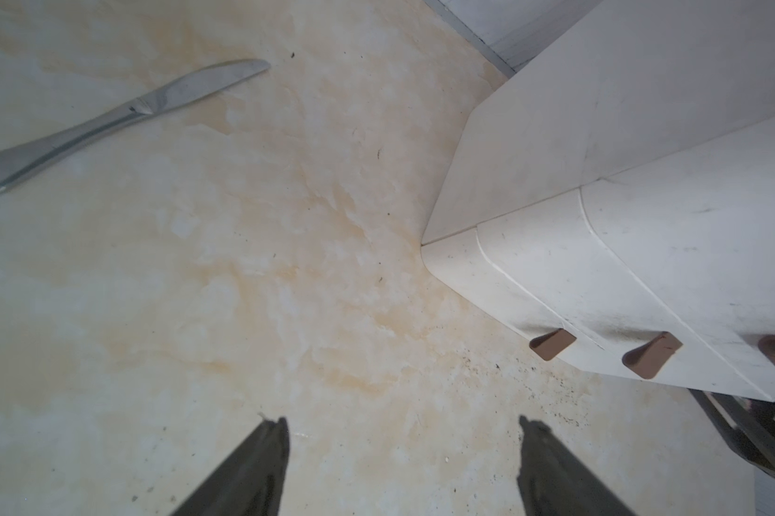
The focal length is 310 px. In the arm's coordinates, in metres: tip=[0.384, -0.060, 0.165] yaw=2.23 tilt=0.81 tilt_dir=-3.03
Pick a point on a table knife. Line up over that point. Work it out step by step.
Table knife: at (106, 125)
Spot straight below the gripper: (288, 365)
Error right in the image ≈ -0.119 m
Error up in the image ≈ 0.142 m
Image right, in the arm's axes = (cos(yaw), sin(yaw)) = (cos(2.23), sin(2.23)) = (-0.612, 0.790)
Image up, in the arm's axes = (-sin(yaw), cos(yaw)) = (-0.790, -0.612)
Move = error right * image right + error up * image up = -0.119 * (-0.612, 0.790) + 0.142 * (-0.790, -0.612) = (-0.039, -0.181) m
Target = tip + move = (0.384, -0.060) + (-0.039, -0.181) = (0.345, -0.241) m
Distance to move = sqrt((-0.039)^2 + (-0.181)^2) = 0.185 m
Lined up to begin with (within 0.02 m)? 0.185 >= 0.02, so no
